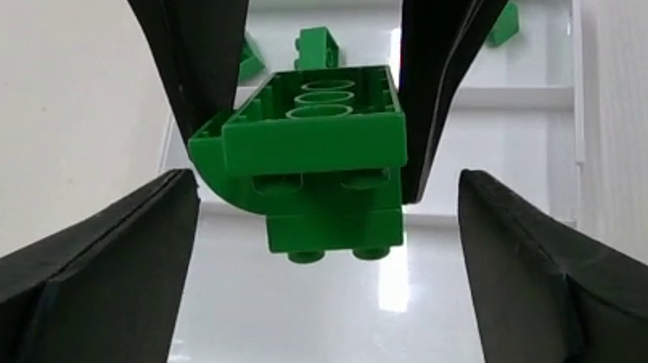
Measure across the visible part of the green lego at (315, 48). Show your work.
True size ≈ 3.0 cm
Opposite edges: (296, 48), (338, 48)
Size in pixels = 338 - 296 = 42 px
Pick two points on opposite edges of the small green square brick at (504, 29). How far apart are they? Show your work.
True size ≈ 2.9 cm
Opposite edges: (494, 47), (517, 9)
Size in pixels = √((517 - 494)² + (47 - 9)²) = 44 px
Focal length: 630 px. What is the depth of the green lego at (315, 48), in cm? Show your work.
Distance from the camera = focal length × true size / size in pixels = 630 × 3.0 / 42 = 45.0 cm
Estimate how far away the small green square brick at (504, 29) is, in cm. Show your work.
Distance from the camera = focal length × true size / size in pixels = 630 × 2.9 / 44 = 41.5 cm
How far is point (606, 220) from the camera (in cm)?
37.0
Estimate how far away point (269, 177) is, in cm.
12.6
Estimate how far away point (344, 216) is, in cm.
12.9
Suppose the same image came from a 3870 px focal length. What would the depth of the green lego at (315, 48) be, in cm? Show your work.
Distance from the camera = focal length × true size / size in pixels = 3870 × 3.0 / 42 = 276.4 cm
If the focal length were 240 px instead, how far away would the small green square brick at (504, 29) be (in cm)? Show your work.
Distance from the camera = focal length × true size / size in pixels = 240 × 2.9 / 44 = 15.8 cm
